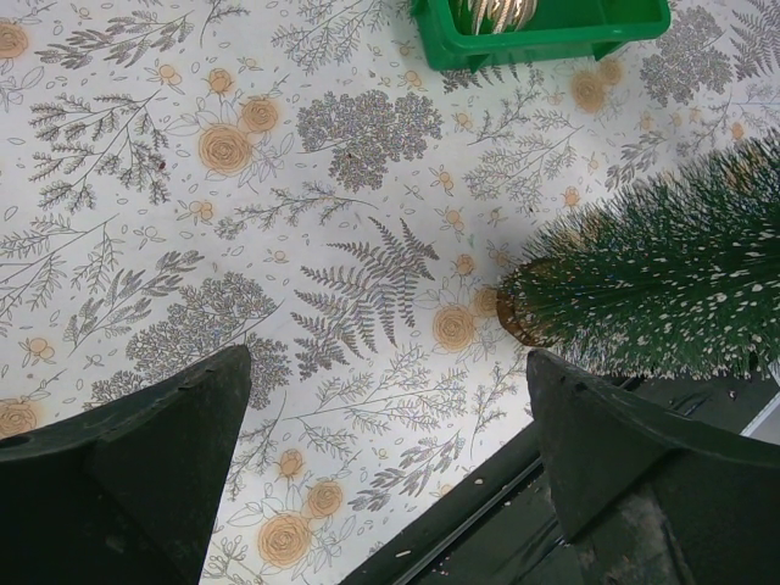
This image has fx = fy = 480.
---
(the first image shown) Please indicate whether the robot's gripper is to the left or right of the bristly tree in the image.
left
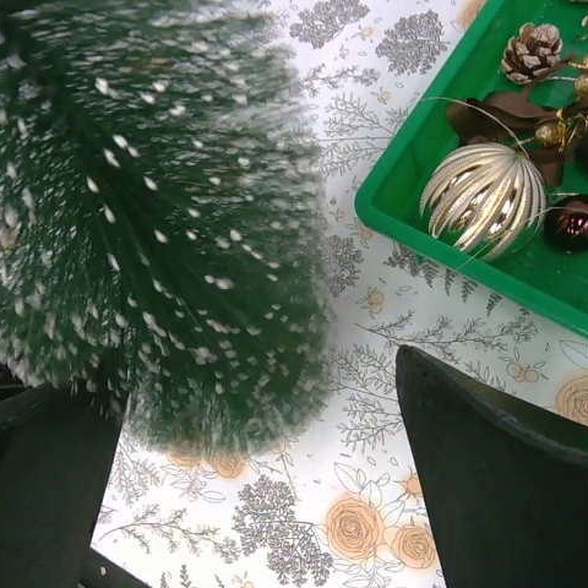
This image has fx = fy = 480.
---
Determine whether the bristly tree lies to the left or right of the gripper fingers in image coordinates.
left
